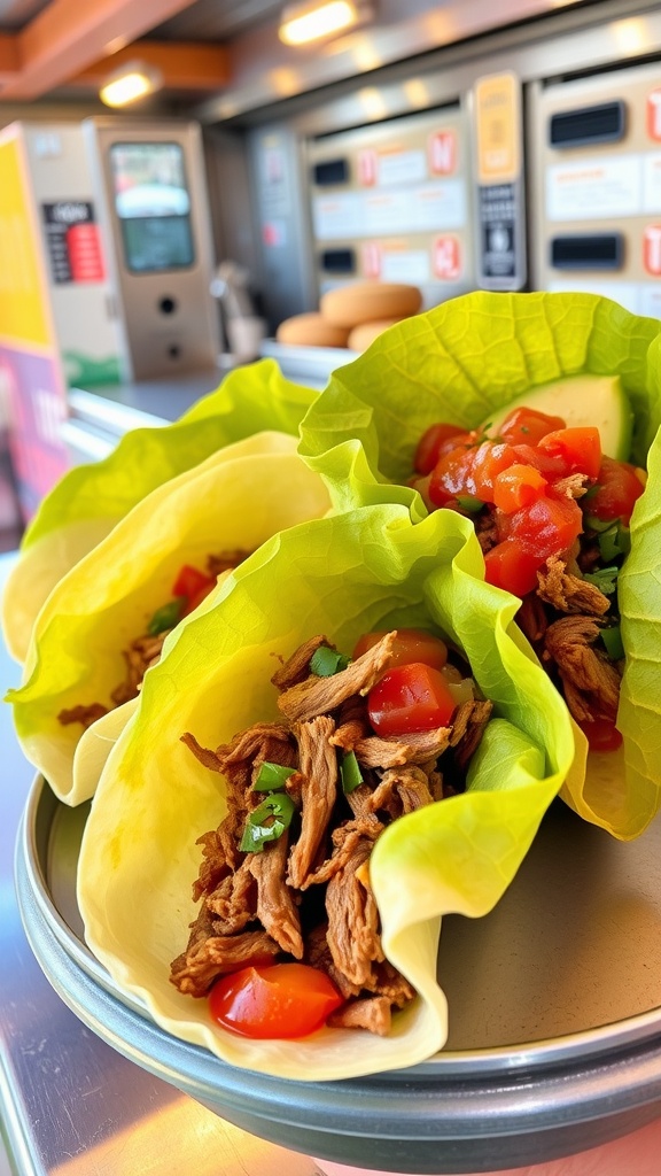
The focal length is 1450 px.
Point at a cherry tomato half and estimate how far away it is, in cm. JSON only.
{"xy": [274, 1000], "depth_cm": 35.3}
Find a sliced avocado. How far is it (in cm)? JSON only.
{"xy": [581, 408], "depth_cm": 46.2}
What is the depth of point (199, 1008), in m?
0.364
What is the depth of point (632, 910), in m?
0.388
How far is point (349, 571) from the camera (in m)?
0.417
